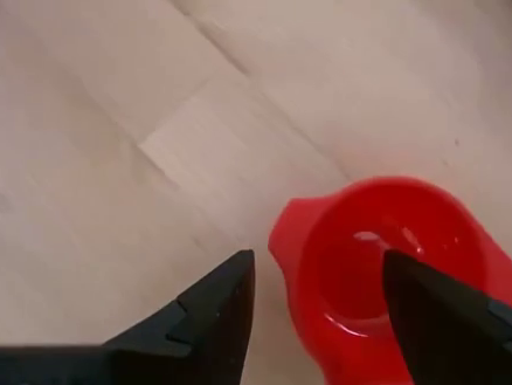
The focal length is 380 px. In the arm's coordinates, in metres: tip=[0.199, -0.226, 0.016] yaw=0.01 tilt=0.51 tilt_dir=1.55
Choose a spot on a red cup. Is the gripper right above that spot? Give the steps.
Red cup: at (351, 275)
Where the gripper would land: (315, 275)
Gap right in the image ~ 0.012 m
Gap up in the image ~ 0.000 m
Image right, in the arm's axes = (cos(yaw), sin(yaw)) = (cos(0.01), sin(0.01)) = (1.000, 0.010)
Image up, in the arm's axes = (-sin(yaw), cos(yaw)) = (-0.010, 1.000)
Move = gap right * image right + gap up * image up = 0.012 * (1.000, 0.010) + 0.000 * (-0.010, 1.000) = (0.012, 0.000) m
Goal = tip + move = (0.199, -0.226) + (0.012, 0.000) = (0.211, -0.226) m
Length of the move = sqrt(0.012**2 + 0.000**2) = 0.012 m
Lined up (within 0.02 m)? 0.012 < 0.02, so yes
